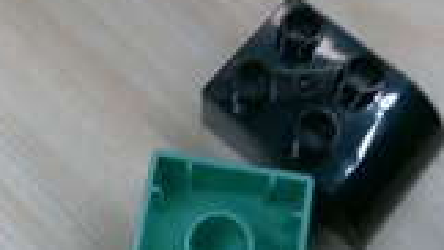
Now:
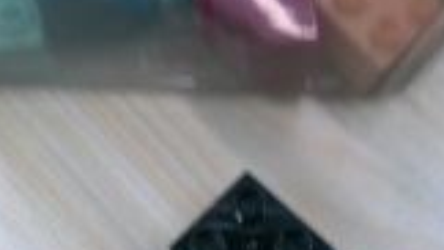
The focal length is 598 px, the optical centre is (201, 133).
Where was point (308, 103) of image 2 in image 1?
out of view
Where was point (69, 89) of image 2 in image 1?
out of view
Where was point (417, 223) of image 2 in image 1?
out of view
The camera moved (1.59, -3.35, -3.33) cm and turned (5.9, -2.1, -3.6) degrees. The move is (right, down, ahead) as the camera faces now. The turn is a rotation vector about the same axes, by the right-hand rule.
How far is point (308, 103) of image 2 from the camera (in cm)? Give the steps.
Match in image 1: out of view, so can't triangulate
Depth by eye ~ 20.0 cm
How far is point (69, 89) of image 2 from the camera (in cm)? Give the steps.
Match in image 1: out of view, so can't triangulate
Depth by eye ~ 20.2 cm
